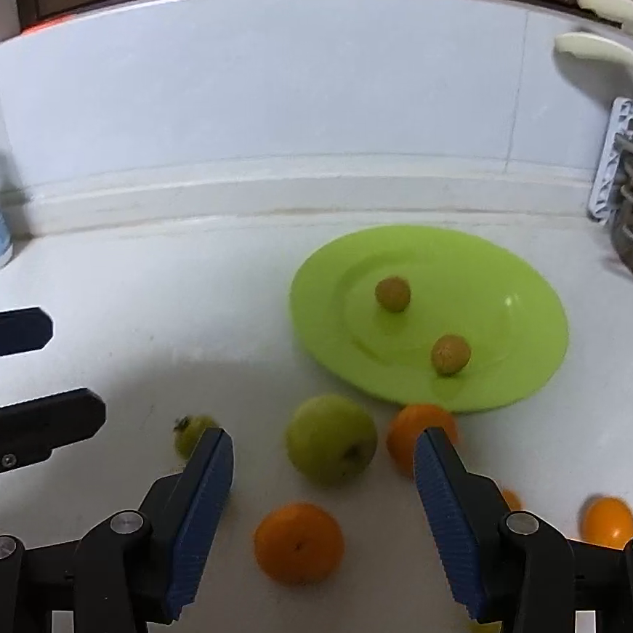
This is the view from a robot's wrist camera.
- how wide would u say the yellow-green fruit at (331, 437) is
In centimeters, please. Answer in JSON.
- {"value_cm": 4.8}
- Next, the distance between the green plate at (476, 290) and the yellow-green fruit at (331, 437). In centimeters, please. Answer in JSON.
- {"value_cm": 21.6}
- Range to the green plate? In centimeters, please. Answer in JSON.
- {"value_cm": 37.1}
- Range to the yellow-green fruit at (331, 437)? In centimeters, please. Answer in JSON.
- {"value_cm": 21.8}
